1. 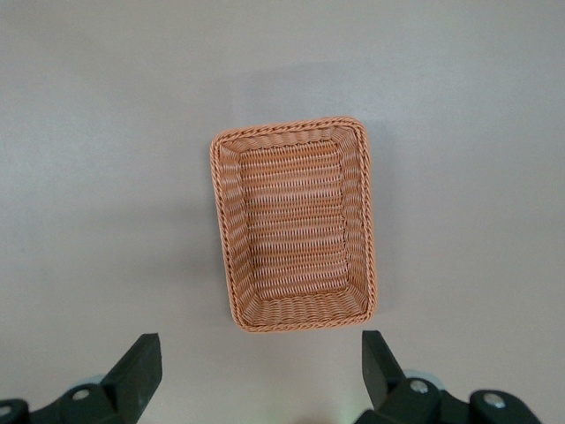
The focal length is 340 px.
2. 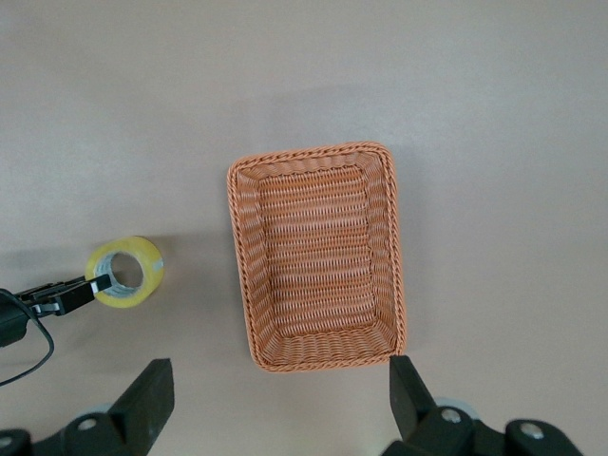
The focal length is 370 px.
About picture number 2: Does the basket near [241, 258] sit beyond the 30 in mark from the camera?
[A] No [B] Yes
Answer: A
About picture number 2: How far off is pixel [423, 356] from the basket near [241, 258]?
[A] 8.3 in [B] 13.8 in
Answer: B
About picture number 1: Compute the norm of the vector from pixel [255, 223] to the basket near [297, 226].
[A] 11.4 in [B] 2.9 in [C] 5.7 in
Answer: B
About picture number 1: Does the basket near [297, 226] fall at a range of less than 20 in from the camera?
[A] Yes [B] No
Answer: B
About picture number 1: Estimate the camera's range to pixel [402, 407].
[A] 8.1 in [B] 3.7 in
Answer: B
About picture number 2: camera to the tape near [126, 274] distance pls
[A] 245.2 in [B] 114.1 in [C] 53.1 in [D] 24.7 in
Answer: D
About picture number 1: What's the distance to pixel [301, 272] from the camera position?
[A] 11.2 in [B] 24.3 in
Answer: B
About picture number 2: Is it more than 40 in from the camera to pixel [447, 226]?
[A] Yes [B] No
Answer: B
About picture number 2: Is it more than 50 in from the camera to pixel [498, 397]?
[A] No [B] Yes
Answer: A
